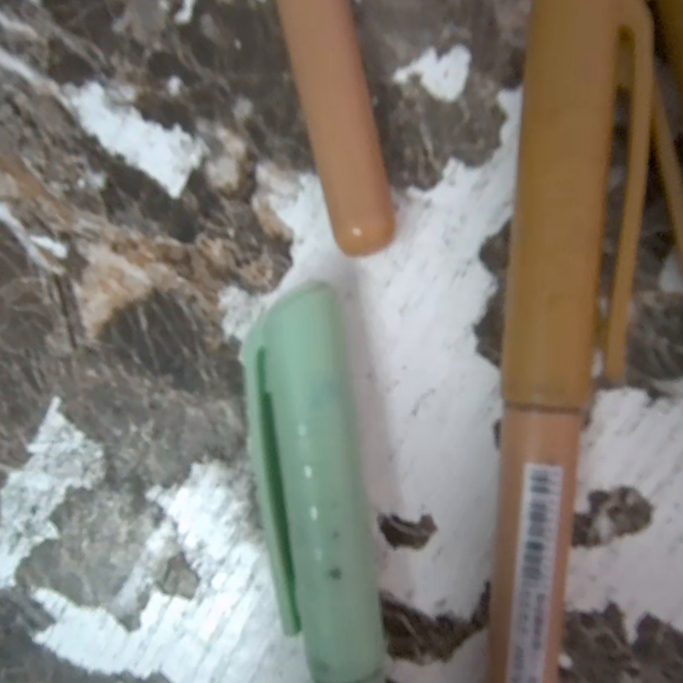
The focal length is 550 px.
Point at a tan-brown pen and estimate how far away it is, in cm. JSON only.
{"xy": [353, 147], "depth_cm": 8.3}
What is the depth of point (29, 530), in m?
0.10
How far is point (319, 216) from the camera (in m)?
0.09
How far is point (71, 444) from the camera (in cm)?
10.1
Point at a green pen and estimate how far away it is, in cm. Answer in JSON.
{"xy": [314, 504], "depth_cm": 8.4}
